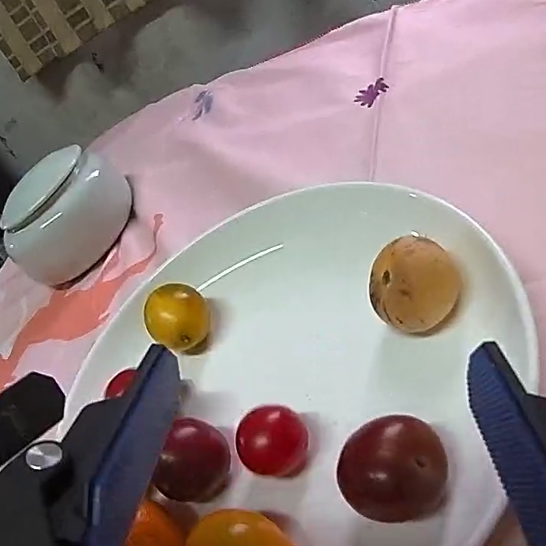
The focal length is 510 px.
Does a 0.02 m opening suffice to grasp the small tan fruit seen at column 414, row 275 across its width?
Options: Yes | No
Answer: No
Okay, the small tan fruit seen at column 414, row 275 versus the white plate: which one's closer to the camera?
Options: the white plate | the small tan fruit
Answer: the small tan fruit
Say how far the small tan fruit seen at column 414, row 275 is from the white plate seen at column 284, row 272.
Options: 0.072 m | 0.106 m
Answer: 0.106 m
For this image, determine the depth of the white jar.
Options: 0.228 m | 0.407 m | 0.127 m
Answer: 0.407 m
